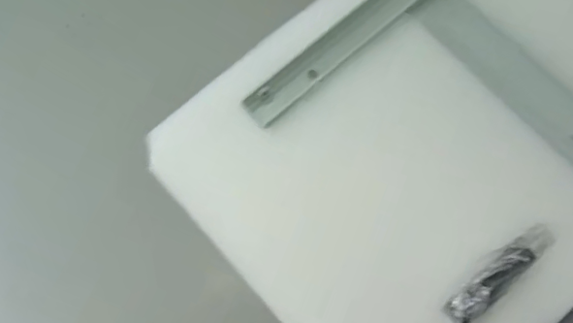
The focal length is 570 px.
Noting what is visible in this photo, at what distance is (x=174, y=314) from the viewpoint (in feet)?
5.523

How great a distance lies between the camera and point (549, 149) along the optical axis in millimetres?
543

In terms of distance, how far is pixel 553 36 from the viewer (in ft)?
1.812

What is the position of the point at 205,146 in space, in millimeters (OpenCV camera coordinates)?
(-79, -13, 596)

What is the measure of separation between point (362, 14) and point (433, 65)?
3.86 inches

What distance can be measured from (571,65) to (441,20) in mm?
142

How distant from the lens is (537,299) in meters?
0.495

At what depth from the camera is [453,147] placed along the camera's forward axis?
1.838 feet

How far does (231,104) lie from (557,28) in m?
0.341

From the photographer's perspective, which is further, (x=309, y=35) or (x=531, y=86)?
(x=309, y=35)

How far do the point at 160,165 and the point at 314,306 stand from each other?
20.9 cm

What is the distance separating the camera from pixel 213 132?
0.600 m

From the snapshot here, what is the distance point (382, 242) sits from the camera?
0.554 metres

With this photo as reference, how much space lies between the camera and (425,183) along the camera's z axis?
560 millimetres

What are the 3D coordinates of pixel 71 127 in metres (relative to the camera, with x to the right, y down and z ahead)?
(-0.688, -0.103, 1.994)

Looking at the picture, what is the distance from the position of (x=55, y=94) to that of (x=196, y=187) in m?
1.550

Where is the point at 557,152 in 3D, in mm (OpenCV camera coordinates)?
(273, -10, 542)

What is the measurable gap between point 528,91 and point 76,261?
1.511 m

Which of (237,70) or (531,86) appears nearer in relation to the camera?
(531,86)

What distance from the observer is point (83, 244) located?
68.90 inches
